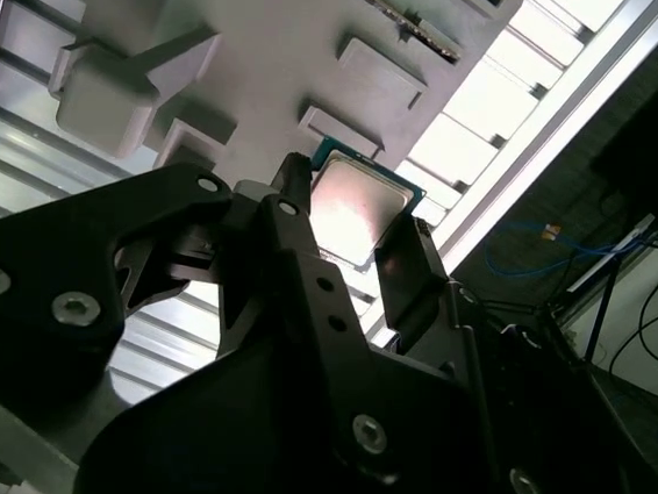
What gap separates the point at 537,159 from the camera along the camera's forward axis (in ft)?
1.053

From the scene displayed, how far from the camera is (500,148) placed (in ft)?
1.049

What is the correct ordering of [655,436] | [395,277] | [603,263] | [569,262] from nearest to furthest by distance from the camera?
[395,277], [603,263], [569,262], [655,436]

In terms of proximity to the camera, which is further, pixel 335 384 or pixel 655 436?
pixel 655 436

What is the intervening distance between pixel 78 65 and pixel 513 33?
0.803ft

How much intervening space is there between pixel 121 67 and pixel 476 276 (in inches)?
53.97

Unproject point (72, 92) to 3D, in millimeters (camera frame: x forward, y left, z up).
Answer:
(156, 90, 54)

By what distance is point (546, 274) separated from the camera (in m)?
1.414

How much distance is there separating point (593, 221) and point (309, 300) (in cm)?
144.9

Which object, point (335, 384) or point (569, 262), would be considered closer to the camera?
point (335, 384)

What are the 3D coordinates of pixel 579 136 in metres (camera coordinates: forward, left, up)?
(1.186, -0.646, 0.285)

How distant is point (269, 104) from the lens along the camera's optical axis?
295 millimetres

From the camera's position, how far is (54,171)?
0.328 meters

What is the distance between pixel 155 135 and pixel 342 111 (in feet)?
0.420

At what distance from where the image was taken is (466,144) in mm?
316

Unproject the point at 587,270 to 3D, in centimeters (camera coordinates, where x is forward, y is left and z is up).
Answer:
(111.1, -62.1, -5.6)

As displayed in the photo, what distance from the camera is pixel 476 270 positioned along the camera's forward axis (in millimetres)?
1409

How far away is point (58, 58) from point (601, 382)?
5.463 ft

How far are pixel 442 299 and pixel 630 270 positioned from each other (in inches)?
52.38

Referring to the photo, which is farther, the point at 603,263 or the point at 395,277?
the point at 603,263

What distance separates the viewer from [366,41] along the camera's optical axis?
0.904ft

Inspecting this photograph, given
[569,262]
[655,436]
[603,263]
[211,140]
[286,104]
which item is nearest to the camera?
[211,140]

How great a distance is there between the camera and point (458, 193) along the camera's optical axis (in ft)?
1.104
